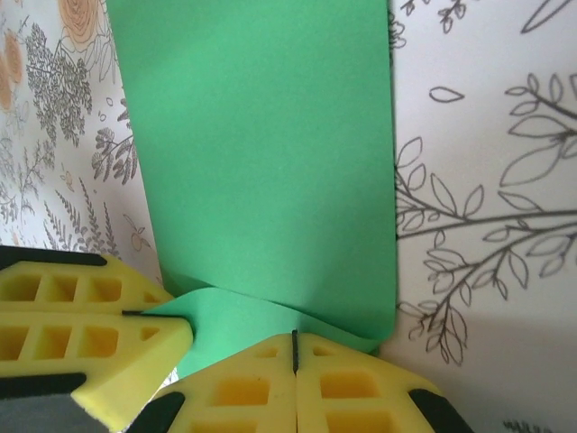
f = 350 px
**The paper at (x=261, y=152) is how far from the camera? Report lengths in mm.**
That's 89 millimetres.

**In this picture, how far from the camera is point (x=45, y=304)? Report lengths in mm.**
Roughly 110 millimetres from the viewpoint.

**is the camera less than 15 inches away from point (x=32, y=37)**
yep

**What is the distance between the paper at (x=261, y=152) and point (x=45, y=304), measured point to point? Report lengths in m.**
That's roughly 0.085 metres.

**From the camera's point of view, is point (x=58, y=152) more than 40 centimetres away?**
nope

